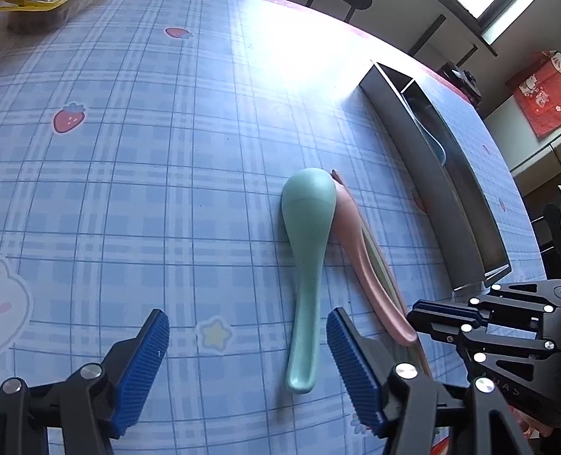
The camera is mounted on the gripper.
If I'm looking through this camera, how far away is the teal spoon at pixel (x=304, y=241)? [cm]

It's roughly 17.4cm from the lens.

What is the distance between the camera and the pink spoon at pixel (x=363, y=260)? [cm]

That's 19.7cm.

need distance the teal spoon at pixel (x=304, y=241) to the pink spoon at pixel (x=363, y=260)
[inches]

roughly 2.0in

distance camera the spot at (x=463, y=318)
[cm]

Around 16.2cm.

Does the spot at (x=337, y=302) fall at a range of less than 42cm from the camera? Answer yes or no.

Yes.

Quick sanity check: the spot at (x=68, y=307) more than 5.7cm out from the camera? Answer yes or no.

Yes.

